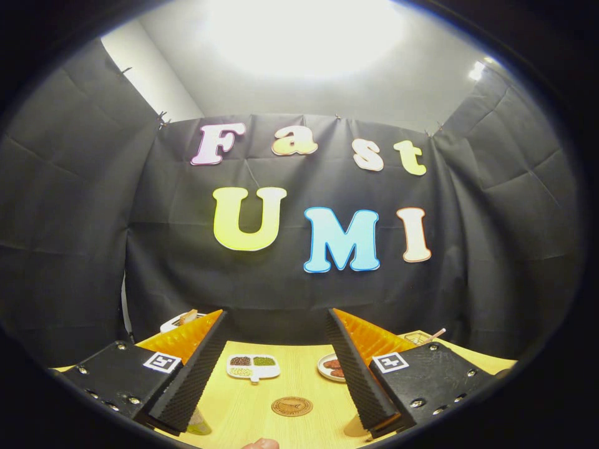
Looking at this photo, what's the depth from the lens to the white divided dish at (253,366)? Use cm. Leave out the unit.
42.4

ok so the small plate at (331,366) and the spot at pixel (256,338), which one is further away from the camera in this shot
spot at pixel (256,338)

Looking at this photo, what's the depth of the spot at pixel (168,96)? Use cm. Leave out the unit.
104.6

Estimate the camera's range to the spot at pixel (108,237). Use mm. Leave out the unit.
583

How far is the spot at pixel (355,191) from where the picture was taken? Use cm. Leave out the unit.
84.2

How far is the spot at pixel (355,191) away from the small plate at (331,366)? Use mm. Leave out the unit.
752

